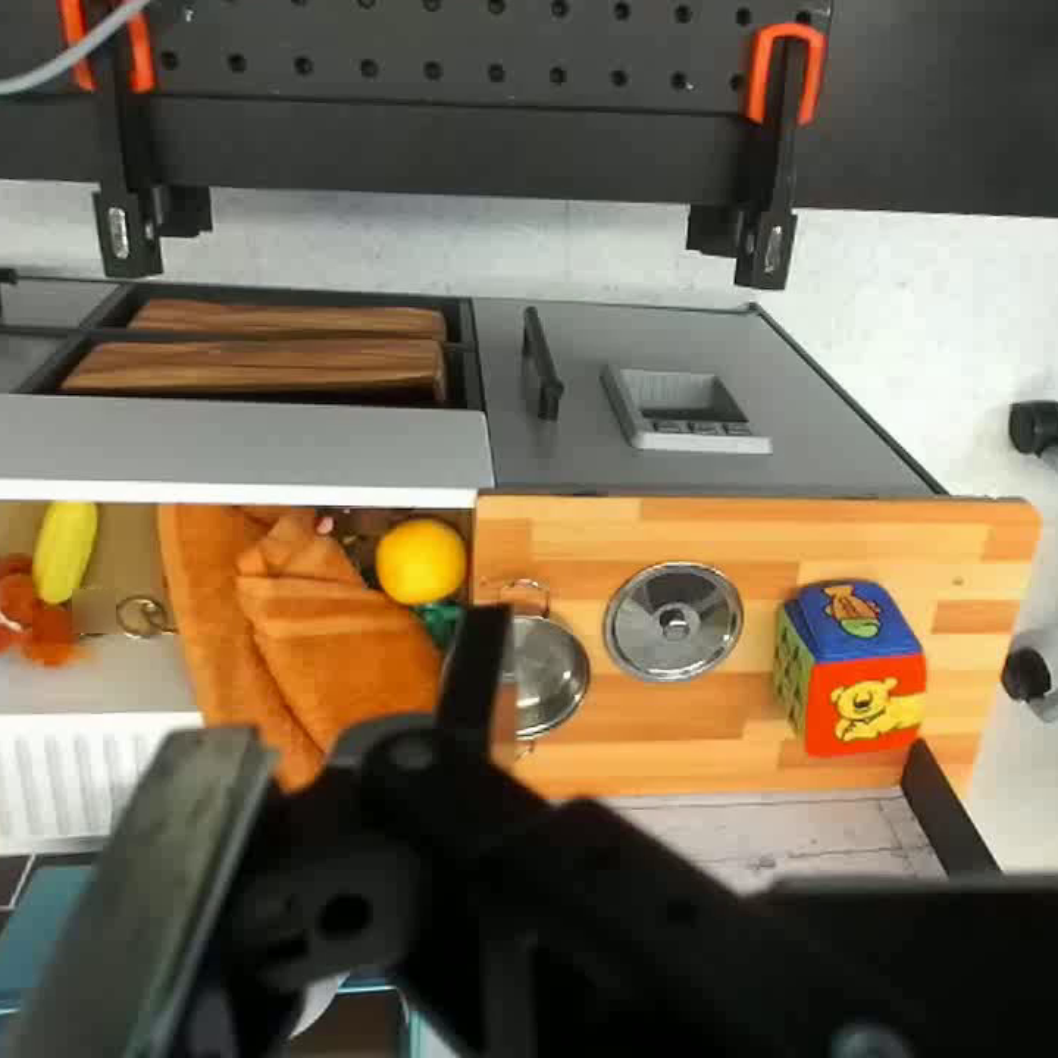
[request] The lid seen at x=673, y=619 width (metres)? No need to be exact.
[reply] Around 0.09 metres
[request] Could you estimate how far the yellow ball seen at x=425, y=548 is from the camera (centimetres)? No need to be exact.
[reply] Around 71 centimetres
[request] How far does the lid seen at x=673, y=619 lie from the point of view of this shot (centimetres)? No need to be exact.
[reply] Around 72 centimetres
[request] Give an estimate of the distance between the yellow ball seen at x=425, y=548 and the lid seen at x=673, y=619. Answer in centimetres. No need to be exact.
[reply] Around 17 centimetres
